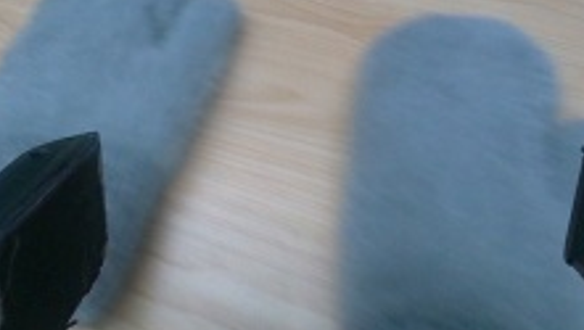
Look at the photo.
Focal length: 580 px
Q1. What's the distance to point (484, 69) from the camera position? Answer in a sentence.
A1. The photo places point (484, 69) at a depth of 9.1 inches.

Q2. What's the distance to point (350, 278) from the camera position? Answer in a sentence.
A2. The photo places point (350, 278) at a depth of 7.4 inches.

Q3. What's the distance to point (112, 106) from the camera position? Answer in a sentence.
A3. The photo places point (112, 106) at a depth of 8.8 inches.

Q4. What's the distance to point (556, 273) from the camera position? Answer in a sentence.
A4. The photo places point (556, 273) at a depth of 7.0 inches.

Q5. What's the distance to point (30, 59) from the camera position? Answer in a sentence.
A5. The photo places point (30, 59) at a depth of 9.6 inches.

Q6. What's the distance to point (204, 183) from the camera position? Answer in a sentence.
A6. The photo places point (204, 183) at a depth of 9.2 inches.

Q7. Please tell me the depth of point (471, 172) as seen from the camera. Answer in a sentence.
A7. The estimated depth of point (471, 172) from the camera is 7.8 inches.

